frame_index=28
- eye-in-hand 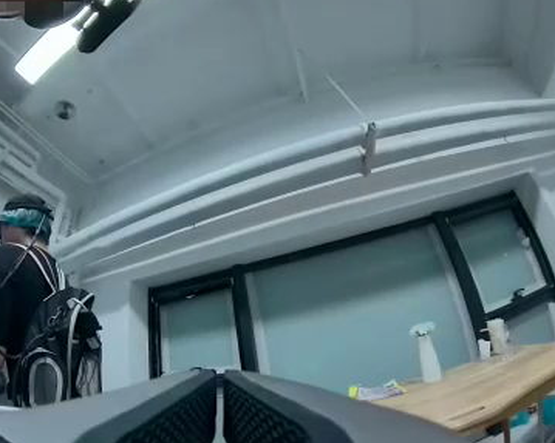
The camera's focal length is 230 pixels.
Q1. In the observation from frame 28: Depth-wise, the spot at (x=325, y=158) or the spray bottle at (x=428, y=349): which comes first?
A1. The spray bottle at (x=428, y=349).

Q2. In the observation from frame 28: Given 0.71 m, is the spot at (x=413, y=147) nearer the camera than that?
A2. No.

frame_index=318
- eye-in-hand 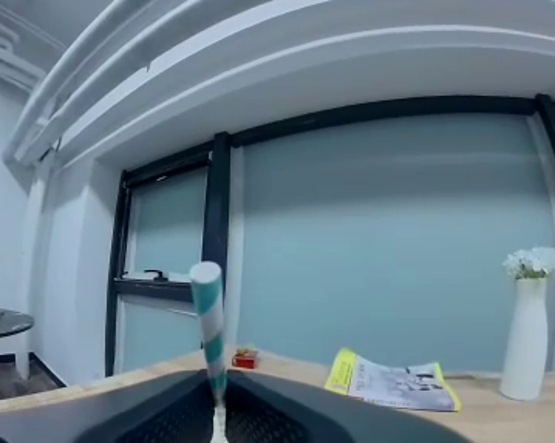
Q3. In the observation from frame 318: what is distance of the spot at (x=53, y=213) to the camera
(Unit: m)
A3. 1.43 m.

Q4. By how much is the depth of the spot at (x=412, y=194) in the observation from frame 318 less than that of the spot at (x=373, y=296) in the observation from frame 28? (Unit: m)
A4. 0.68 m.

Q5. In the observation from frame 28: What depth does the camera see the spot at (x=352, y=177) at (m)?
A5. 1.60 m.

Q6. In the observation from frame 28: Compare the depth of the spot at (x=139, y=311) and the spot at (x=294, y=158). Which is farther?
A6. The spot at (x=139, y=311).

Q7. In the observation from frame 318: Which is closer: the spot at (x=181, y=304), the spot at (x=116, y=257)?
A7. The spot at (x=181, y=304).

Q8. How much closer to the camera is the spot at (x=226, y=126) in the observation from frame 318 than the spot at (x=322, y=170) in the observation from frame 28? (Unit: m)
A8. 0.23 m.

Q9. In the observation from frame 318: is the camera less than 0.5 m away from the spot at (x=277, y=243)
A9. No.

